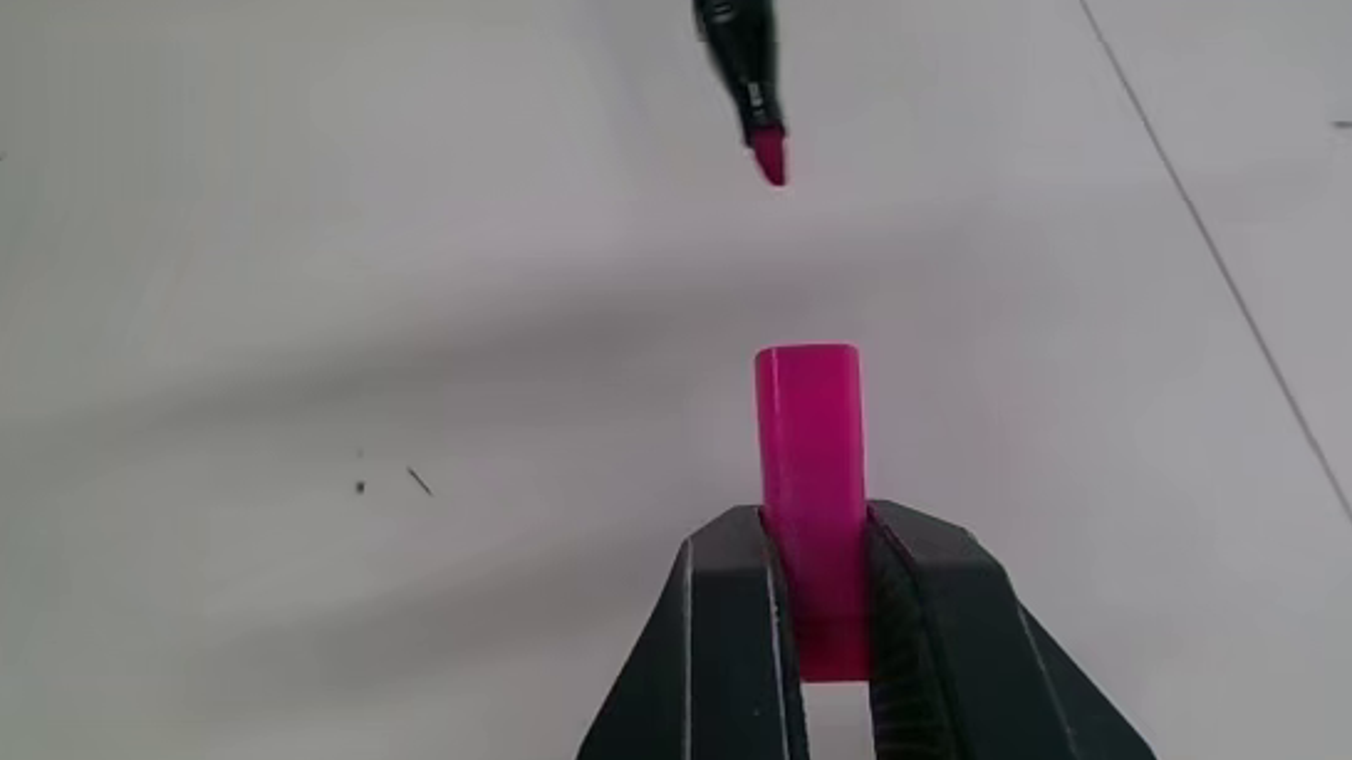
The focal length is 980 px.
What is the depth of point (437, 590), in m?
0.166
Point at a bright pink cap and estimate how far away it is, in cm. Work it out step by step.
Location: (810, 389)
Edges: (805, 344), (825, 678)
Size in the image = √((825 - 805)² + (678 - 344)²) = 335 px
Physical size ≈ 3.2 cm
Depth = focal length · physical size / size in the image = 980 · 3.2 / 335 = 9.4 cm
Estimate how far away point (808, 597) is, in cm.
9.1
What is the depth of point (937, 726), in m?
0.066
